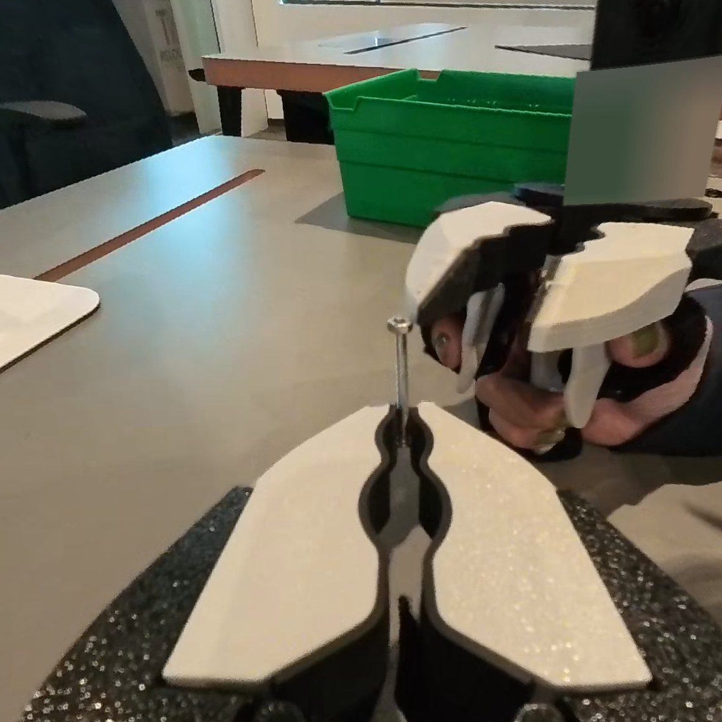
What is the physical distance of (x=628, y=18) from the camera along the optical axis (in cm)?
18.5

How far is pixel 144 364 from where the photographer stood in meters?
0.32

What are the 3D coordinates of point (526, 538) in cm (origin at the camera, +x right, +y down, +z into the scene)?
(2.8, 3.0, 7.9)

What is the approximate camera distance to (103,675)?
0.06m

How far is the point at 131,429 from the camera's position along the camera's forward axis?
10.54 inches

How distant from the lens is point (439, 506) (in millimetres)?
92

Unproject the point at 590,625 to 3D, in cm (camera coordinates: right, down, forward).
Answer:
(3.2, 3.7, 6.3)

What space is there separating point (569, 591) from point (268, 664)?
44 mm

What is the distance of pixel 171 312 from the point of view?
1.240 ft

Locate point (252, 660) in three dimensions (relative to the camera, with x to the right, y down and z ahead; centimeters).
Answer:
(-1.4, 3.9, 6.1)

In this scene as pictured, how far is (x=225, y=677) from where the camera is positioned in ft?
0.20

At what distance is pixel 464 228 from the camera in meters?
0.15

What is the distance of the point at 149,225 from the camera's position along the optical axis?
52.9 centimetres

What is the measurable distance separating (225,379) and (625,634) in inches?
10.57
